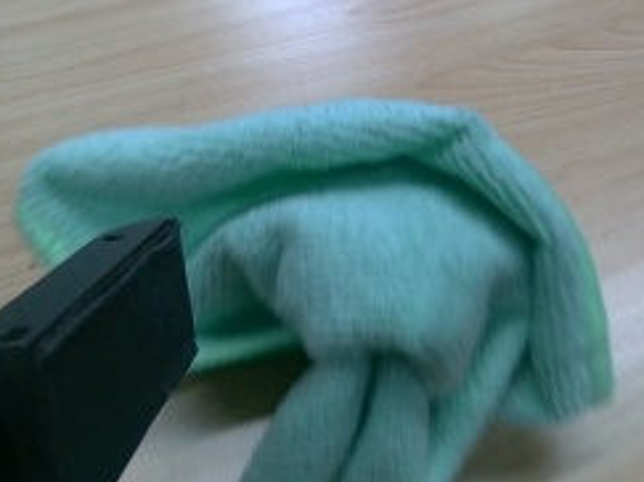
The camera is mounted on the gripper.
The actual distance between the spot at pixel (449, 17) and the spot at pixel (59, 250) is close to 181 millimetres.
The camera is separated from the spot at pixel (351, 162) by 146 millimetres.
Relative to the camera, the spot at pixel (274, 284) sits at a depth of 137 millimetres.
The depth at the spot at pixel (35, 19) is 267 millimetres.
The range from the camera to the spot at pixel (449, 17) is 250 millimetres.
The range from the camera to the spot at pixel (59, 250) is 187 millimetres.
